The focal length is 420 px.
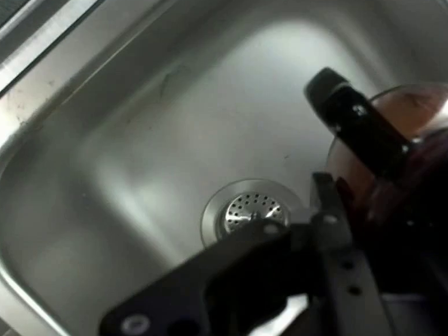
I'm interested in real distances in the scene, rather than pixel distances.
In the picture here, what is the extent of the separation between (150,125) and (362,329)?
362 mm

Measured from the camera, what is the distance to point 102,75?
0.377 meters

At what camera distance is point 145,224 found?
0.431m

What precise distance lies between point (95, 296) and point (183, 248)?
0.310 feet

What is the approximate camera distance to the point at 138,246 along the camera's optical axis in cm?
42.9

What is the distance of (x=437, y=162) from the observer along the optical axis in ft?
0.387

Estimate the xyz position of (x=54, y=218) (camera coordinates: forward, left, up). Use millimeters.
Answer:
(376, 144, -43)

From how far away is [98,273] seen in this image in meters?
0.407

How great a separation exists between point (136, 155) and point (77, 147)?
0.054m

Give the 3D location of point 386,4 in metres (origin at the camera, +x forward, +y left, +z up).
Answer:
(0.301, -0.120, 0.120)

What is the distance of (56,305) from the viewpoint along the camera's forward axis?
359 millimetres

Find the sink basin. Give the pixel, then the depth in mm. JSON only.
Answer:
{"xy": [231, 105], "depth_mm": 410}

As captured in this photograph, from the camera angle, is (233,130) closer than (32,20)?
No

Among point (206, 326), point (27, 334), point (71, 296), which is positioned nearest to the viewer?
point (206, 326)

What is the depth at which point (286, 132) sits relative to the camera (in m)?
0.412

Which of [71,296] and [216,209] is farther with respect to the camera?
[216,209]

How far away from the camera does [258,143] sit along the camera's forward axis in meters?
0.418

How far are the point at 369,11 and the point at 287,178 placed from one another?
0.573 ft
